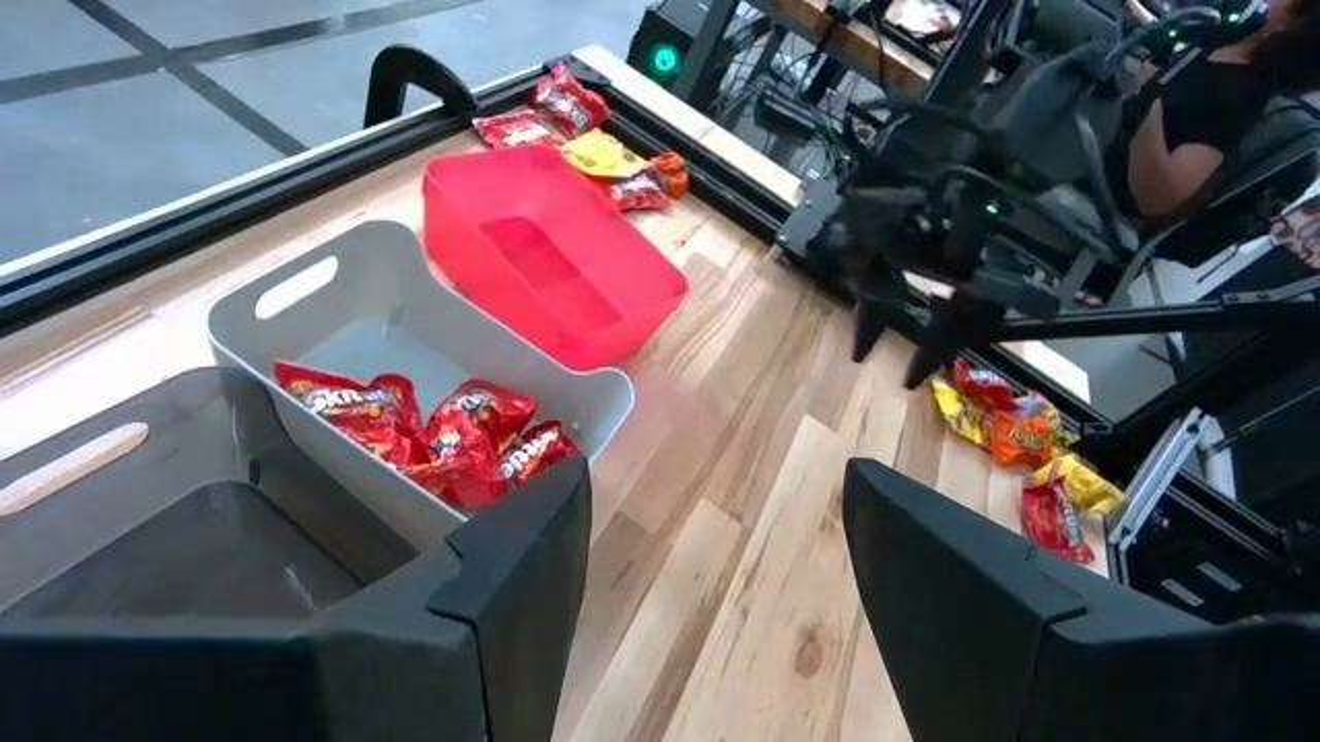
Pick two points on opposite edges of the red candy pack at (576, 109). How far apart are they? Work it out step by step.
True span ≈ 6.9 cm
Edges: (547, 80), (594, 127)
Span in pixels = √((594 - 547)² + (127 - 80)²) = 66 px
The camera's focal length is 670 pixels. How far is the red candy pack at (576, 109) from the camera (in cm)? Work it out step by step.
Depth = focal length · true span / span in pixels = 670 · 6.9 / 66 = 70.0 cm
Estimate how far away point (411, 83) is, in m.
0.612
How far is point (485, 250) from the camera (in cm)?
45.2
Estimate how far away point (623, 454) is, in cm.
46.8
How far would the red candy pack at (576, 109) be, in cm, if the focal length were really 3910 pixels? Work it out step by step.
Depth = focal length · true span / span in pixels = 3910 · 6.9 / 66 = 408.8 cm
